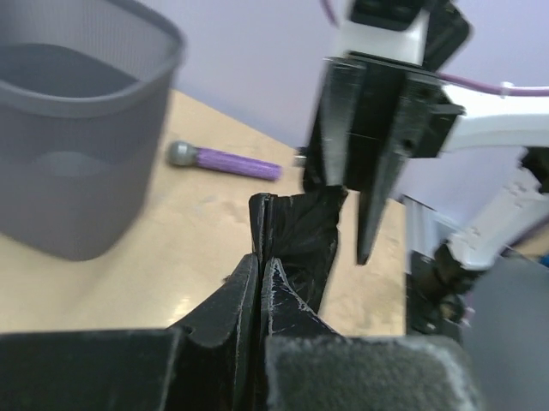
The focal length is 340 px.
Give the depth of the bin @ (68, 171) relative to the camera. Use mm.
346 millimeters
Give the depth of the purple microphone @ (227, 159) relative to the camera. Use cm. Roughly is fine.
69 centimeters
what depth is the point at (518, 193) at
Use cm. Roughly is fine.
48 centimeters
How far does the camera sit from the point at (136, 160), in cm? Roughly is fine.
43 centimeters
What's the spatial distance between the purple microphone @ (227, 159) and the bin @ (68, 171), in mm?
371 millimeters
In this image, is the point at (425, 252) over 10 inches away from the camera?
yep
